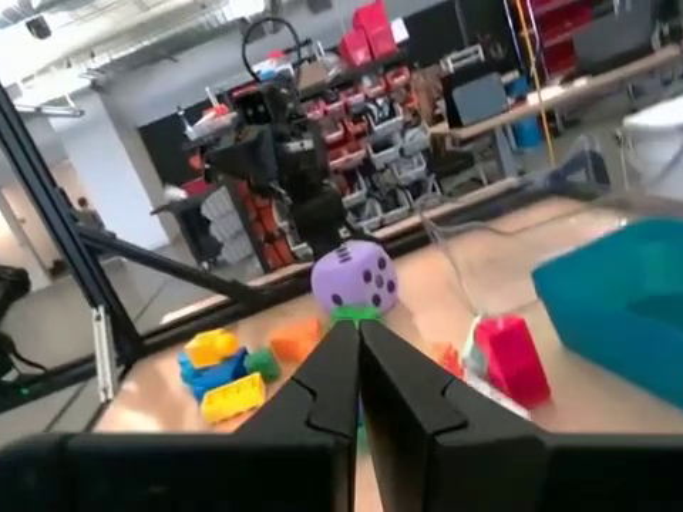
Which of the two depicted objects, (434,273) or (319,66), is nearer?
(434,273)

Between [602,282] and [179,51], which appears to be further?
[179,51]

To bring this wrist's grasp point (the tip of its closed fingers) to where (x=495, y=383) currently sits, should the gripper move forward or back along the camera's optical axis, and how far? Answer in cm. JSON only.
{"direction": "forward", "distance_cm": 24.9}

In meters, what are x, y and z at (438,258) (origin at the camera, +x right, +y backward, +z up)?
(0.140, -0.679, -0.003)

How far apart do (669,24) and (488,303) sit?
2712mm

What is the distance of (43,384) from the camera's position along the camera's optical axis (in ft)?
2.395

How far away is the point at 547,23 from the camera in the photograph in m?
4.345

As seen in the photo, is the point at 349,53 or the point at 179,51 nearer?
the point at 349,53

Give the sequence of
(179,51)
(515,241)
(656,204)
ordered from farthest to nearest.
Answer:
(179,51)
(656,204)
(515,241)

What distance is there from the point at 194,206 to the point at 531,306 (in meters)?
3.749

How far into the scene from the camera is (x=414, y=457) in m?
0.064

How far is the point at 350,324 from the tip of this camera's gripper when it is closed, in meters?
0.009

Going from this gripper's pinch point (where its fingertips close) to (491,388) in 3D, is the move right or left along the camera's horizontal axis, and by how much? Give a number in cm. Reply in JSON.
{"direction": "right", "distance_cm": 11.0}

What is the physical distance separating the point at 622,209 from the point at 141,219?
506.0 cm

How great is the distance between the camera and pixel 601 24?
7.741 feet

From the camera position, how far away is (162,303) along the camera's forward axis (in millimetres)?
3819

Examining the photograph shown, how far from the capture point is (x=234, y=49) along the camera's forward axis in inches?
179.64

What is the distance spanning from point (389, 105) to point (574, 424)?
2.104 metres

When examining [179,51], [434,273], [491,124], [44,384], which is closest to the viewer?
[434,273]

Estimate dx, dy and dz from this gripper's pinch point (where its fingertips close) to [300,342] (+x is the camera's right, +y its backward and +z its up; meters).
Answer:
(-0.050, -0.413, -0.079)

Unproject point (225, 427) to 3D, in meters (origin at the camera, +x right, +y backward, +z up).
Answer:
(-0.118, -0.458, -0.174)

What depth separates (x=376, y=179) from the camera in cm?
233.2

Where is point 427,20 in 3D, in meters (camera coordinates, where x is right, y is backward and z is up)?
(0.835, -4.573, 2.314)

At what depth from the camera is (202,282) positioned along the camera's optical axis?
70.7 cm

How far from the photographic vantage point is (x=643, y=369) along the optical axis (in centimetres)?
30.8

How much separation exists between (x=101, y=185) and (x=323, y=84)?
11.689 ft

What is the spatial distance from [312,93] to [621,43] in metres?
1.538
